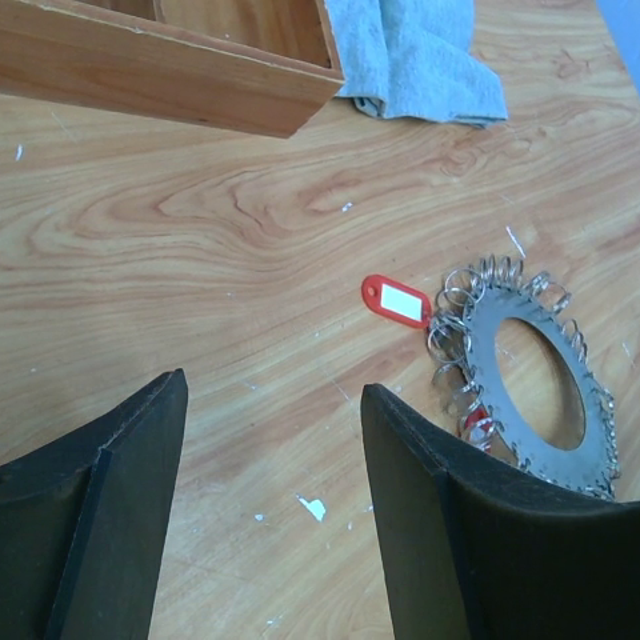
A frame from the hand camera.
How far past the fingertips, in the pointing direction, is the red tag located at (394, 300) in m?
0.115m
How far is the grey cloth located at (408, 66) from my fingertips in m?
0.259m
How far do I shift left or right to line up with the red tag located at (394, 300) in m?
0.065m right
